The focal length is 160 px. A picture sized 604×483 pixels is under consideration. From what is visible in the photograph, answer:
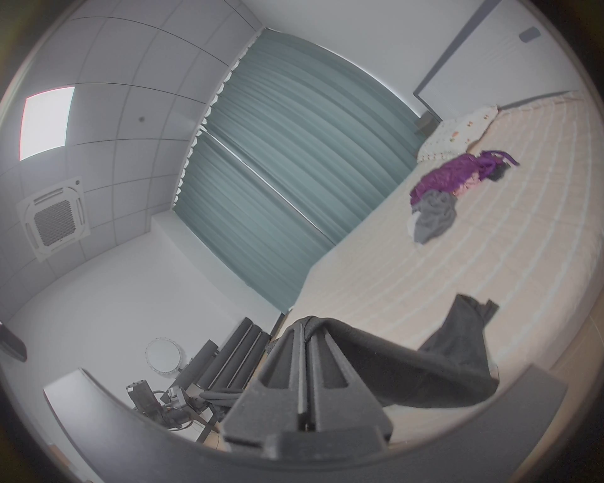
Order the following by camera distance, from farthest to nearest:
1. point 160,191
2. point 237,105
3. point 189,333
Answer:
point 160,191, point 189,333, point 237,105

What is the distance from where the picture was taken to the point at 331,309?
764mm

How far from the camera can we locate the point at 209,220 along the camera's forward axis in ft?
7.958

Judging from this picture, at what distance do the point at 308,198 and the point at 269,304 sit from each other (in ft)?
6.374

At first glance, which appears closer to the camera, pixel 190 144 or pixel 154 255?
pixel 190 144

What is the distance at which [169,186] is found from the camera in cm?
220.9

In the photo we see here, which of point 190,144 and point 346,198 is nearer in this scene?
point 346,198

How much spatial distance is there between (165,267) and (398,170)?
3.540 metres

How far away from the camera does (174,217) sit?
2.532 m

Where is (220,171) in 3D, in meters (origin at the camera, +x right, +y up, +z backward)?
(-1.138, 0.986, -2.027)

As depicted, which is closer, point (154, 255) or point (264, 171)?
point (264, 171)

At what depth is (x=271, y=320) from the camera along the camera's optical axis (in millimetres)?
2562

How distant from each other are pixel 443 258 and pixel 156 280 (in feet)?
10.450

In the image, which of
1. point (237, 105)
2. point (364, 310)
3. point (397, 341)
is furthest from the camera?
point (237, 105)

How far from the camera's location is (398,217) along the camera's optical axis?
34.21 inches

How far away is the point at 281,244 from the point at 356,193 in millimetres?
1158

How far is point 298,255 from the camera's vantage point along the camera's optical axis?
2.187 metres

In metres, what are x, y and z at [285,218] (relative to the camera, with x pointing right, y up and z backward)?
(-0.200, 0.293, -2.032)

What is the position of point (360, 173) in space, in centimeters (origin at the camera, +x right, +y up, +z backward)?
(62.5, 72.3, -158.4)

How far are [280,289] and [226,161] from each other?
6.771ft

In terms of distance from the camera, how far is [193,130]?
1817mm

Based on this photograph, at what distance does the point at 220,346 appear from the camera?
1999 millimetres

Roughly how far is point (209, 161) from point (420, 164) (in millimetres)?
2548
